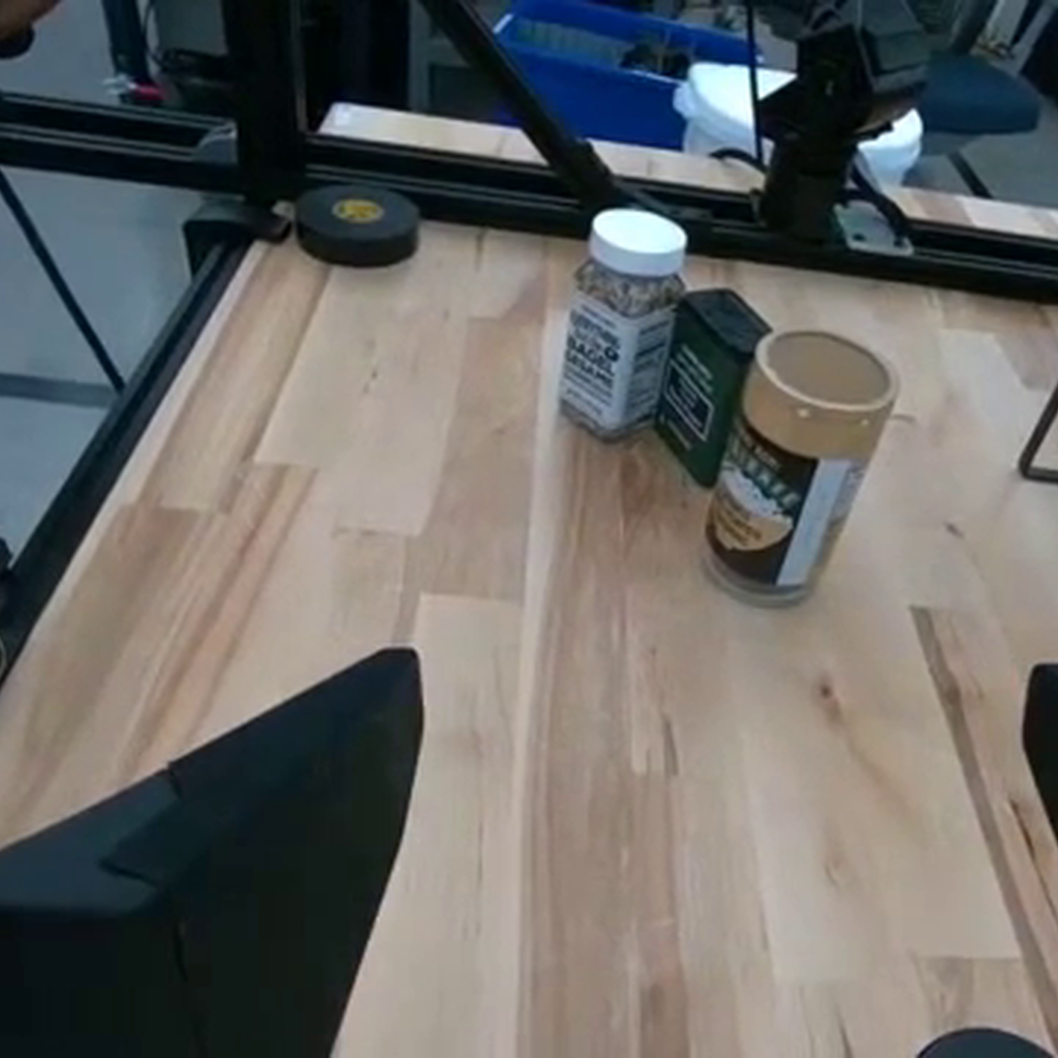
The real-world length of the tan cylinder comes to approximately 11.9 centimeters.
In camera coordinates, the tan cylinder has a depth of 38.5 centimeters.
At full length, the white-lidded jar measures close to 11.2 centimeters.
